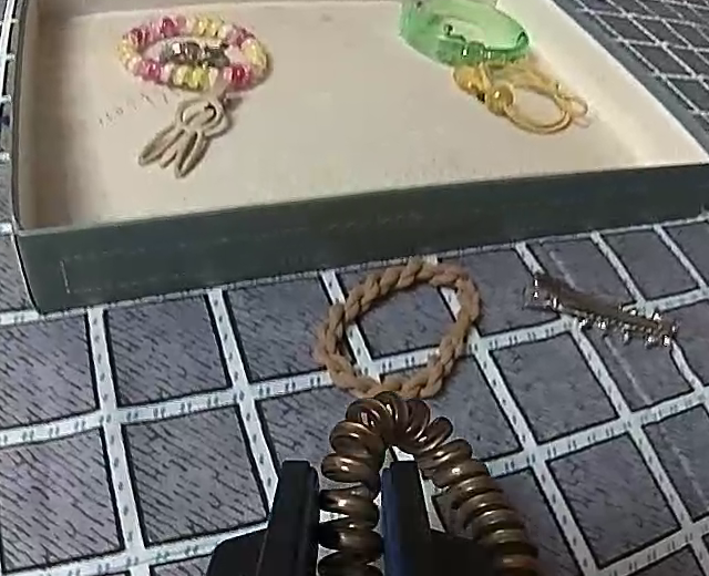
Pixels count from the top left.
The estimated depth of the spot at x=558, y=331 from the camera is 23.3 centimetres.
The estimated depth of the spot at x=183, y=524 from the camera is 16.5 centimetres.
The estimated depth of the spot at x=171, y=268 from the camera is 20.6 centimetres.
